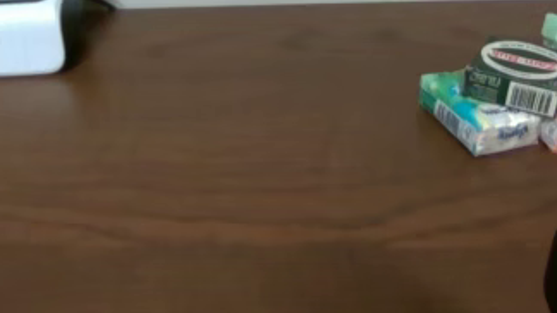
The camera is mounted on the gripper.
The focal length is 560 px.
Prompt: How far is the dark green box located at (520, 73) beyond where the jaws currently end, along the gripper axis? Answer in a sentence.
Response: Ignoring sideways offset, the dark green box is ahead of the fingertips along the gripper's pointing direction by 273 mm.

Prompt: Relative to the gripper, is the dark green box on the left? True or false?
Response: False

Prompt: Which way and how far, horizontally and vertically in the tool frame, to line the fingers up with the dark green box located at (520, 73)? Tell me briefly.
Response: The gripper should go 182 mm right and 73 mm down.

